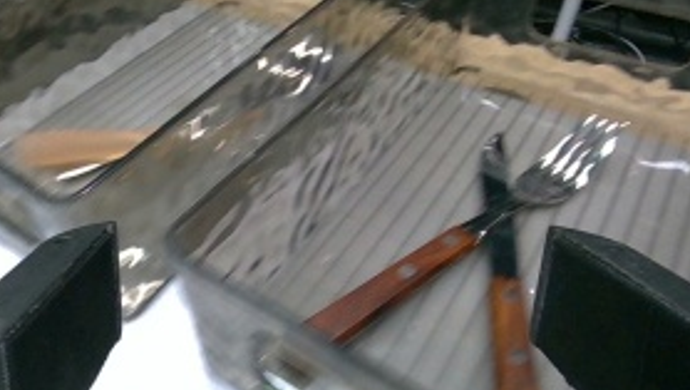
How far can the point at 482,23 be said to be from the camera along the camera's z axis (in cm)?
33.7

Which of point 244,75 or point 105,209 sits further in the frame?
point 244,75

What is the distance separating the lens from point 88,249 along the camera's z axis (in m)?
0.079

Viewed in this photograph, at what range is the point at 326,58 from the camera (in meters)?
0.284

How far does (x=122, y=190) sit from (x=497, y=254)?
16.3cm

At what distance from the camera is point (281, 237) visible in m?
0.229

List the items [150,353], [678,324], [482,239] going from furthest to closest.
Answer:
1. [482,239]
2. [150,353]
3. [678,324]

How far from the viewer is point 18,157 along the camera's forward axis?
0.285 meters

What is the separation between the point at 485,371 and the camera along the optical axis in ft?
0.697

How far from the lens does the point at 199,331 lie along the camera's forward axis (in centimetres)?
18.1

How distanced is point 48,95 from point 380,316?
23.8 cm

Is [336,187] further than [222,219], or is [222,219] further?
[336,187]

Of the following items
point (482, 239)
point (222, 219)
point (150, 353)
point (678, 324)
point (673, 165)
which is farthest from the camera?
point (673, 165)

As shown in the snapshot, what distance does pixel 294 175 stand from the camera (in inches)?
8.41

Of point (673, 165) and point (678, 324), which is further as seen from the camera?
point (673, 165)

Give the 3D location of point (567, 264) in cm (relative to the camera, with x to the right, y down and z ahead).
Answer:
(3.6, 1.2, 9.5)

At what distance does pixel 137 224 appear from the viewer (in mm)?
198

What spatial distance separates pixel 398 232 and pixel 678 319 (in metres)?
0.188

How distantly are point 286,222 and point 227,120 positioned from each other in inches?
1.95

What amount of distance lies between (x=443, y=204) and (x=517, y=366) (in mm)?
91

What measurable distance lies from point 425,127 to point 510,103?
57 millimetres

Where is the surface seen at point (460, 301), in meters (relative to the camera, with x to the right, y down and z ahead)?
(0.048, 0.045, 0.235)

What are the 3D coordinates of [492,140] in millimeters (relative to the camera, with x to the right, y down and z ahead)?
(80, -30, 310)
